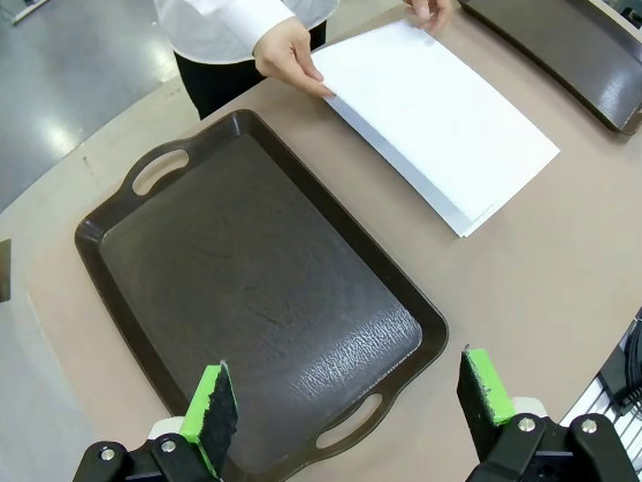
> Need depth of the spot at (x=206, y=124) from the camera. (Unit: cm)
Maybe 53.9 cm.
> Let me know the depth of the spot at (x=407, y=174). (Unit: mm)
Its depth is about 507 mm.
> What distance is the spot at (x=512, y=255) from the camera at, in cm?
Roughly 46.6 cm from the viewpoint.
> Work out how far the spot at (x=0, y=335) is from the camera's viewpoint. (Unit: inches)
49.6 in from the camera.
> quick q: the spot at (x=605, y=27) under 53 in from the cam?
Yes.
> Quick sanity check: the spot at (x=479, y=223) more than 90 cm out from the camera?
No.
